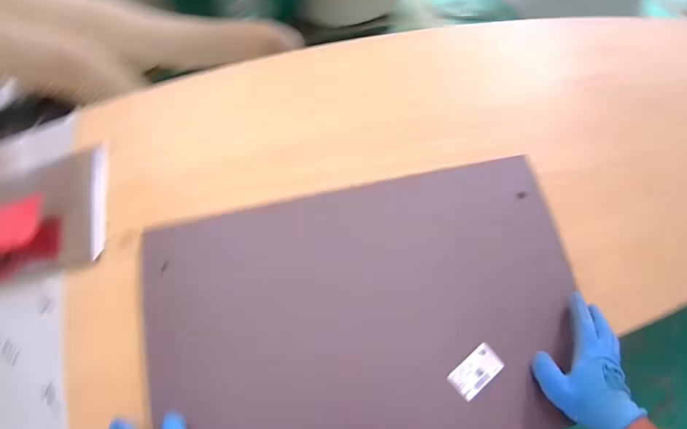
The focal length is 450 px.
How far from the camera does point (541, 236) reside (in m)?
0.567

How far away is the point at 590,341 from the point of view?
1.469 feet

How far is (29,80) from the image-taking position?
72.5 cm

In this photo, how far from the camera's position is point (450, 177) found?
0.605m

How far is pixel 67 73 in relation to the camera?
0.768 meters

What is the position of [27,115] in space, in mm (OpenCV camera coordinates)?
(-697, -229, 796)

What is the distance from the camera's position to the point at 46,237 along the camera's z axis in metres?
0.584

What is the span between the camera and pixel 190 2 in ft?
4.905

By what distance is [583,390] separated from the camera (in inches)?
16.02

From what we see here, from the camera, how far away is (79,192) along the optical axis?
0.623m

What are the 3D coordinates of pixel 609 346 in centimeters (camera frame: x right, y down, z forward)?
(31.5, 15.0, 44.1)

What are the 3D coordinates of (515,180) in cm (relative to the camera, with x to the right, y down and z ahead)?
(24.2, -4.8, 59.6)
